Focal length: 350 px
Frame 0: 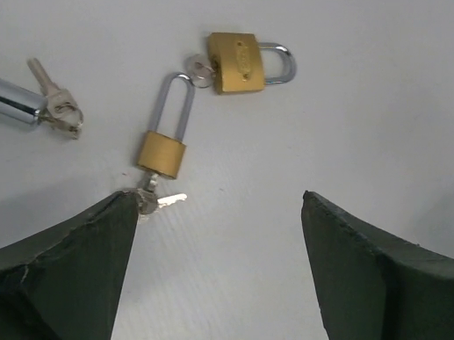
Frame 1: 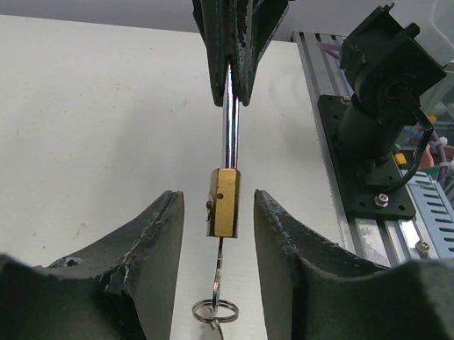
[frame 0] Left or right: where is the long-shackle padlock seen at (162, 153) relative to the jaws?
left

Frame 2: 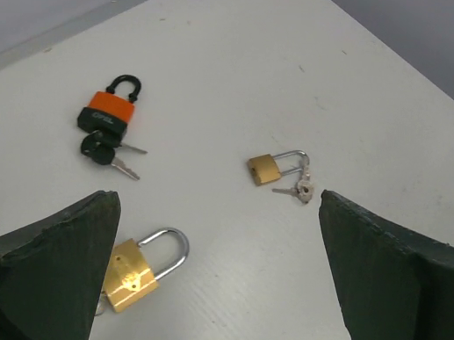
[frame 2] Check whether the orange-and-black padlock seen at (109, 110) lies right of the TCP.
no

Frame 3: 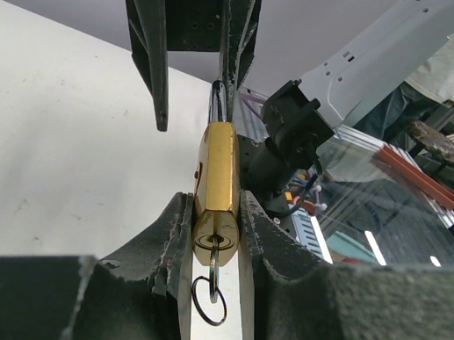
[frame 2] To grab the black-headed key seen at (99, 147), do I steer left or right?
left

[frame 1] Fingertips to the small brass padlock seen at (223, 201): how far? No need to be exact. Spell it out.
two centimetres

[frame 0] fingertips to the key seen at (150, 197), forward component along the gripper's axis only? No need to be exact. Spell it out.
five centimetres

